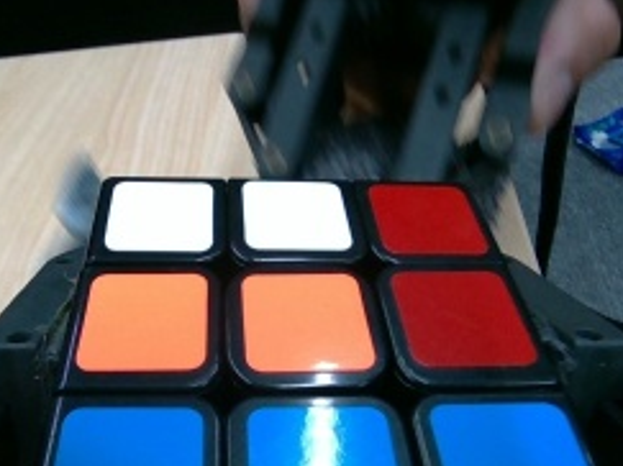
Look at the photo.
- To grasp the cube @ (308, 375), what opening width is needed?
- 1.9 cm.
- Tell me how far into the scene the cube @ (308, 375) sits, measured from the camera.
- 7.2 cm.
